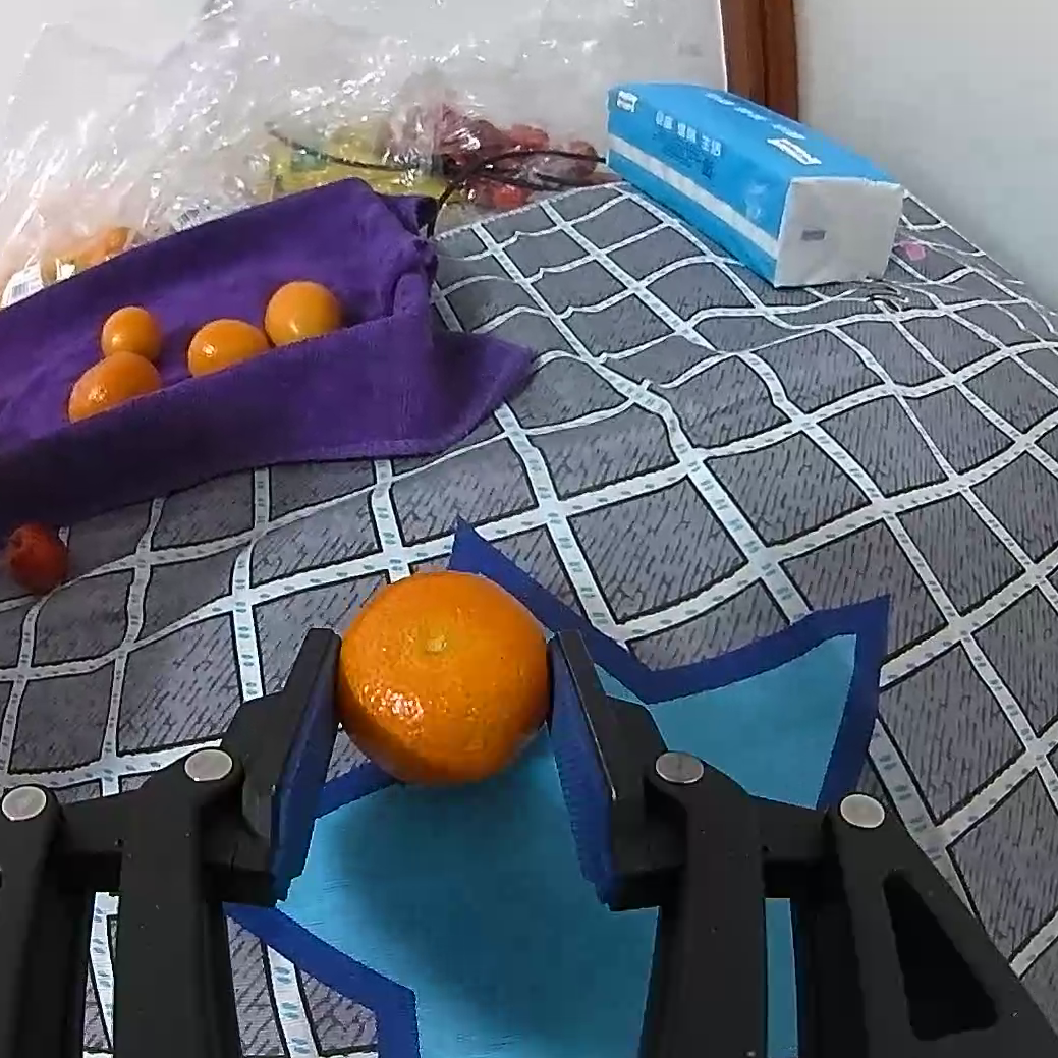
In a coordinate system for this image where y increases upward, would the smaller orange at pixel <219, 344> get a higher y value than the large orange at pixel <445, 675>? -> yes
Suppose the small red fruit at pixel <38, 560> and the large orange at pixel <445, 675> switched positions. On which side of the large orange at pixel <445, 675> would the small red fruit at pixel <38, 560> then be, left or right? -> right
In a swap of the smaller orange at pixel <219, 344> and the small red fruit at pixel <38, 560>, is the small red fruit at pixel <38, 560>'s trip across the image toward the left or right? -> right
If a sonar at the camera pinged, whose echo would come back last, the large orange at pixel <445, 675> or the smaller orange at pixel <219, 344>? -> the smaller orange
